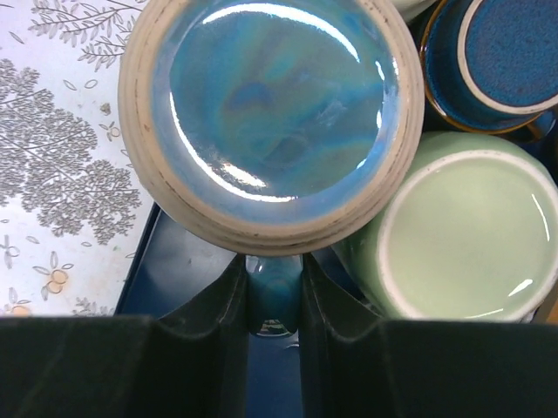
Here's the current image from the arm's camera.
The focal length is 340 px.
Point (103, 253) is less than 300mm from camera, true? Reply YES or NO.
YES
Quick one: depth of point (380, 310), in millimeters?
Around 137mm
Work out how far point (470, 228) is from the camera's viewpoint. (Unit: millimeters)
Around 124mm
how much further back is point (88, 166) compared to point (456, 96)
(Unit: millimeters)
Around 73mm
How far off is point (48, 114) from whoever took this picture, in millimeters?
Around 197mm
